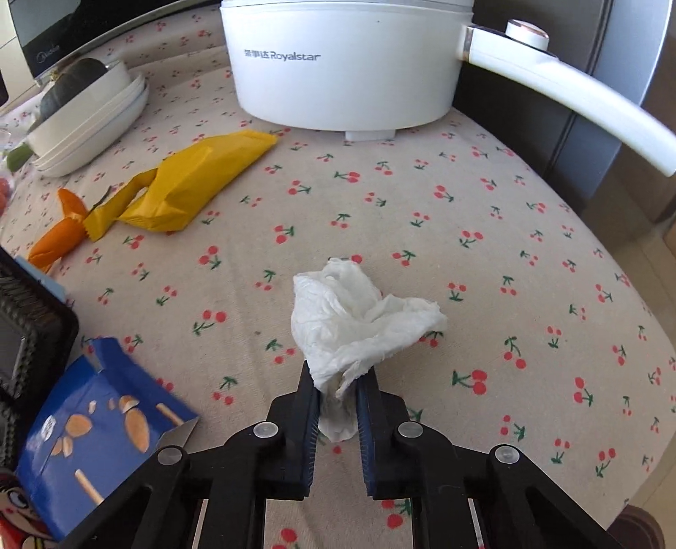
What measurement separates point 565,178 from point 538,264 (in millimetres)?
225

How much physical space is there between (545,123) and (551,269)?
9.92 inches

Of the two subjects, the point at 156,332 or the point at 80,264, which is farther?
the point at 80,264

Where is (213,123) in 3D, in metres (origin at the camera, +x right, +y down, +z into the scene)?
(-0.126, -0.160, 0.256)

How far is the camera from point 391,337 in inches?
4.05

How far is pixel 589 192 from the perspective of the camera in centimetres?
24.8

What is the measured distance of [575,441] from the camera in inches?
3.82

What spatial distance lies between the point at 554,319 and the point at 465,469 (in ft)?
0.384

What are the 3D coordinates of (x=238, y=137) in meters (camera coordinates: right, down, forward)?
(-0.075, -0.110, 0.202)

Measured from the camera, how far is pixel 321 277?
127 millimetres

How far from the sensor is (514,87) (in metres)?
0.281

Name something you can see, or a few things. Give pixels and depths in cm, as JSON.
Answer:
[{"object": "worktop", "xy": [507, 253], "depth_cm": 16.1}, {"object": "crumpled tissue", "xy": [360, 321], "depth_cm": 11.3}]

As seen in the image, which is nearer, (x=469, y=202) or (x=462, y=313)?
(x=462, y=313)

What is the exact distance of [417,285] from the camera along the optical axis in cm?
14.9

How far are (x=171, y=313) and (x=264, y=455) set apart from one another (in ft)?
0.347

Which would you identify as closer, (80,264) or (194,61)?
(80,264)

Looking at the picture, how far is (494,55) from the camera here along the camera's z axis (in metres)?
0.156

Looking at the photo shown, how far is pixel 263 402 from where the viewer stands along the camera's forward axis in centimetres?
11.8
